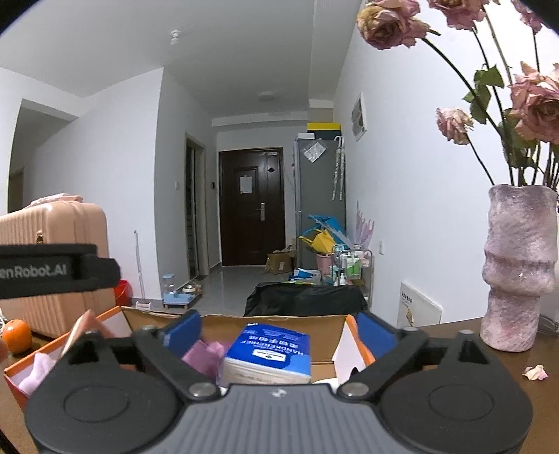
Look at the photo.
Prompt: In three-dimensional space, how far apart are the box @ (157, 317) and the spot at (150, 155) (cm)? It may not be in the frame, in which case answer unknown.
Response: 258.6

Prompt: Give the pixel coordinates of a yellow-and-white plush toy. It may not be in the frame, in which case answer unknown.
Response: unknown

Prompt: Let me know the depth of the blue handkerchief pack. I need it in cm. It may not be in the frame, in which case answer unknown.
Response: 15.6

